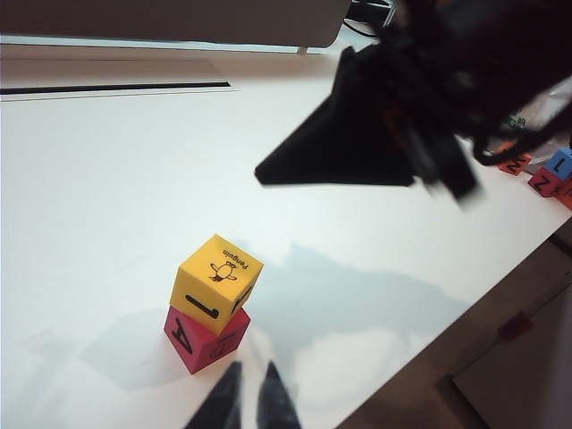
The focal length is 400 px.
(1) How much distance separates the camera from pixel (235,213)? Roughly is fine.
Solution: About 21 inches
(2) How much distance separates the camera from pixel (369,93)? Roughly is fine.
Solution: About 8 inches
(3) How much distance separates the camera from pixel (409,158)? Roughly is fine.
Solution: About 8 inches
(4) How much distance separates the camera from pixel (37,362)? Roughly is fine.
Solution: About 13 inches
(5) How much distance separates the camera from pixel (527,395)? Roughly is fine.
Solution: About 44 inches
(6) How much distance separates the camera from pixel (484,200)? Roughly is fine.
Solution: About 31 inches
